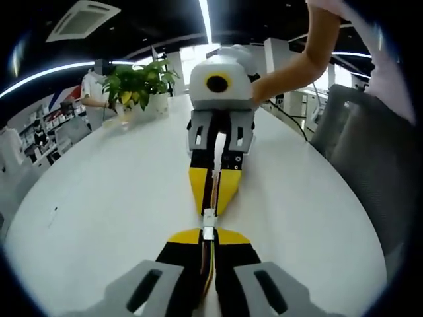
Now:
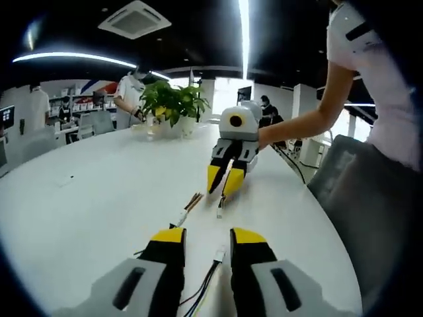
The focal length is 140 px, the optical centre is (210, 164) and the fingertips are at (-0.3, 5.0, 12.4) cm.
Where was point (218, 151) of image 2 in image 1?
[196, 134]
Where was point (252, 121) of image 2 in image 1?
[244, 79]
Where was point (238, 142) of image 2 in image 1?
[224, 115]
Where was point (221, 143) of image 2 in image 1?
[198, 119]
